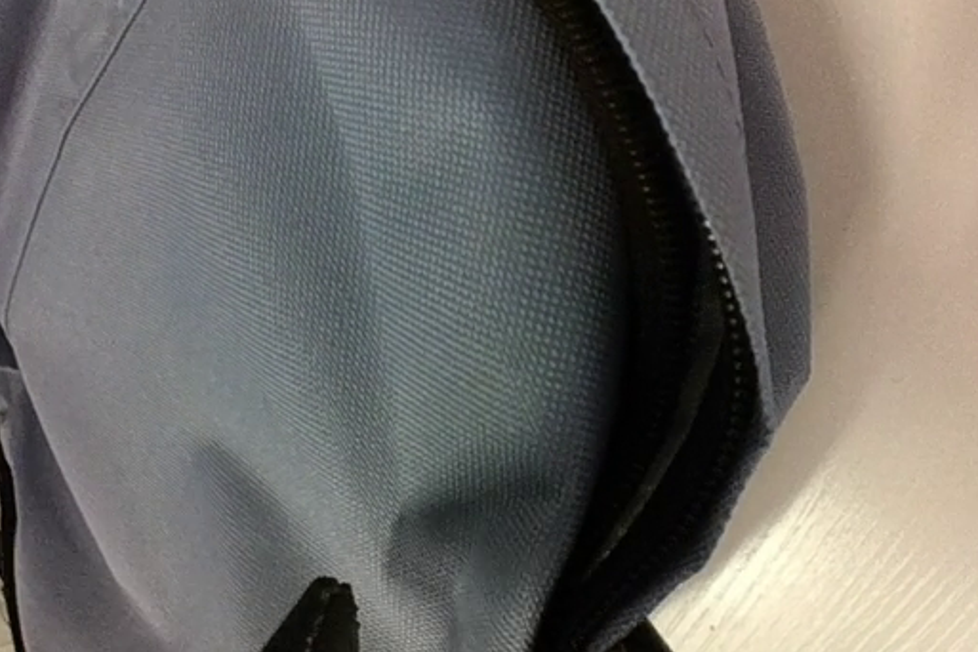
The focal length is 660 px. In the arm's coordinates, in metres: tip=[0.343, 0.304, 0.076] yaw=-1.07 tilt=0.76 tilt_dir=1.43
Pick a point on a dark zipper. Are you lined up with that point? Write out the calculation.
Dark zipper: at (647, 519)
Spot straight below the gripper: (516, 578)
Offset right in the picture ~ 0.019 m
Offset up in the picture ~ 0.012 m
Picture right, in the arm's axes = (cos(yaw), sin(yaw)) = (cos(-1.07), sin(-1.07)) = (0.480, -0.877)
Picture up, in the arm's axes = (-sin(yaw), cos(yaw)) = (0.877, 0.480)
Move = offset right * picture right + offset up * picture up = 0.019 * (0.480, -0.877) + 0.012 * (0.877, 0.480) = (0.020, -0.011) m
New position = tip + move = (0.343, 0.304) + (0.020, -0.011) = (0.363, 0.293) m
Distance to move = sqrt(0.020**2 + (-0.011)**2) = 0.023 m
Lined up (within 0.02 m)? 0.023 >= 0.02, so no
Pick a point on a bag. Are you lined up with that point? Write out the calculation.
Bag: at (351, 212)
Spot straight below the gripper: (516, 578)
Offset right in the picture ~ -0.039 m
Offset up in the picture ~ 0.061 m
Picture right, in the arm's axes = (cos(yaw), sin(yaw)) = (cos(-1.07), sin(-1.07)) = (0.480, -0.877)
Picture up, in the arm's axes = (-sin(yaw), cos(yaw)) = (0.877, 0.480)
Move = offset right * picture right + offset up * picture up = -0.039 * (0.480, -0.877) + 0.061 * (0.877, 0.480) = (0.035, 0.063) m
New position = tip + move = (0.343, 0.304) + (0.035, 0.063) = (0.378, 0.367) m
Distance to move = sqrt(0.035**2 + 0.063**2) = 0.072 m
Lined up (within 0.02 m)? 0.072 >= 0.02, so no
